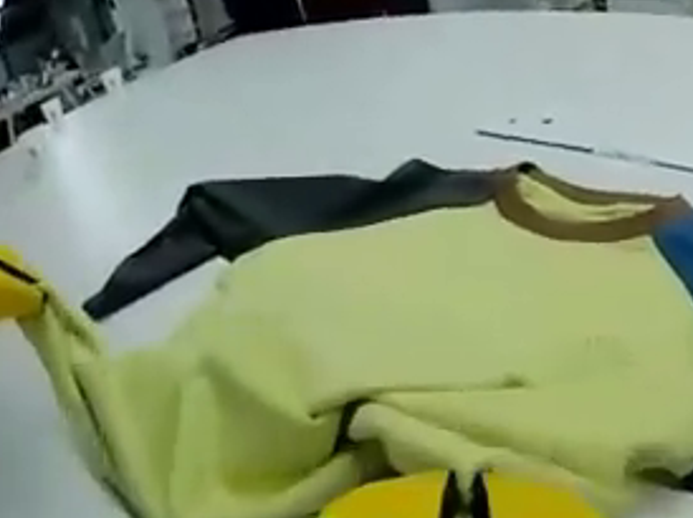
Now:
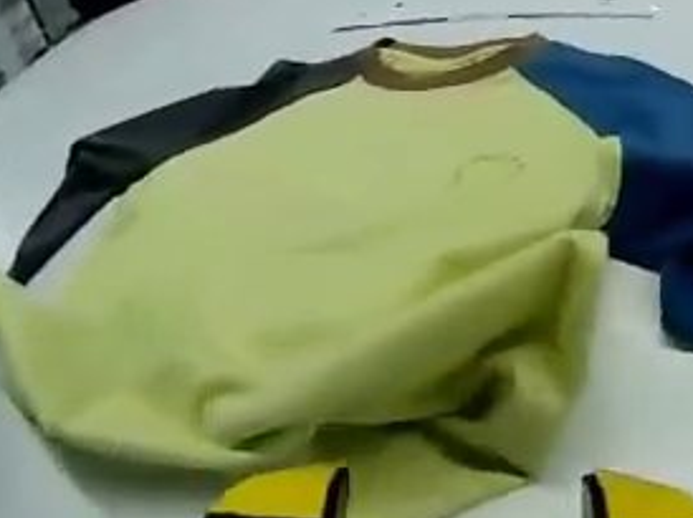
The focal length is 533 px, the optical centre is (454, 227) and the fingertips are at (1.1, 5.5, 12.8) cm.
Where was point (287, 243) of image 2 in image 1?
[380, 380]
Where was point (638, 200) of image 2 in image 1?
out of view
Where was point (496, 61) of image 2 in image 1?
[635, 224]
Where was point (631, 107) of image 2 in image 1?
out of view
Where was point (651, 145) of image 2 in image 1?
out of view
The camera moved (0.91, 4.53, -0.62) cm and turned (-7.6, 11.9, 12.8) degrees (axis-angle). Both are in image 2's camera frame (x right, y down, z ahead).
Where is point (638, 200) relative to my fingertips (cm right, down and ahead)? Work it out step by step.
Match in image 1: out of view, so can't triangulate
Depth ≈ 20.3 cm
Right of the camera ≈ 7.3 cm
Down from the camera ≈ -1.1 cm
From the fingertips = (right, down, depth) - fingertips = (7.3, -1.1, 20.3) - (1.1, 5.5, 12.8) = (6.2, -6.6, 7.5) cm
Is that point where the fingertips would close? no
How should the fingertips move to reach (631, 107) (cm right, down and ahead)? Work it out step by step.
Match in image 1: out of view, so can't triangulate
Depth ≈ 26.5 cm
Right of the camera ≈ 9.3 cm
Down from the camera ≈ -6.3 cm
From the fingertips = (right, down, depth) - fingertips = (9.3, -6.3, 26.5) - (1.1, 5.5, 12.8) = (8.2, -11.8, 13.7) cm
Is that point where the fingertips would close? no
